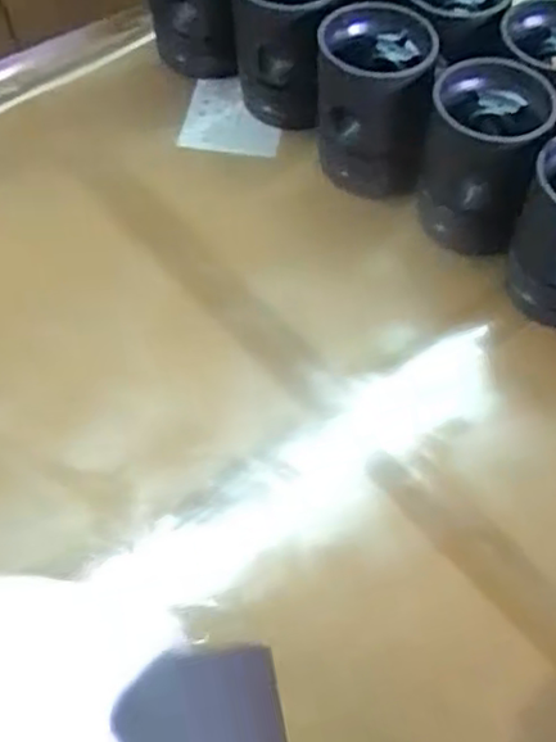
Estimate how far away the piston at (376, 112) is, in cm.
63.6
